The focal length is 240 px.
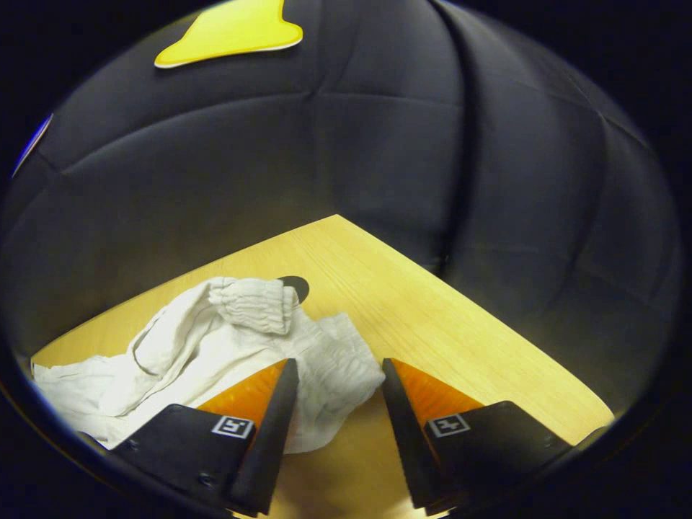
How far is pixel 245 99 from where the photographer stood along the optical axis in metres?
0.181

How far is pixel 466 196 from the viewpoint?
35.4 cm

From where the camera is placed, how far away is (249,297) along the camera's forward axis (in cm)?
14.7

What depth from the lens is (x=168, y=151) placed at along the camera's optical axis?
0.580ft

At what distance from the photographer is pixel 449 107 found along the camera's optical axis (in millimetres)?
262

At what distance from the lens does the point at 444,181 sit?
352mm

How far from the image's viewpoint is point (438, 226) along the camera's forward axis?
0.409m

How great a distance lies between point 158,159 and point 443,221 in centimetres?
46.4

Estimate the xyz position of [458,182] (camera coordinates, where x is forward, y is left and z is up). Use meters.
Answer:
(0.357, -0.202, 0.156)

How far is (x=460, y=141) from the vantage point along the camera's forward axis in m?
0.306

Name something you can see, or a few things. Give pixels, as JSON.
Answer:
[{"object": "trousers", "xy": [200, 347]}]

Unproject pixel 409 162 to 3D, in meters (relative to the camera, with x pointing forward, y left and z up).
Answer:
(0.320, -0.100, 0.170)
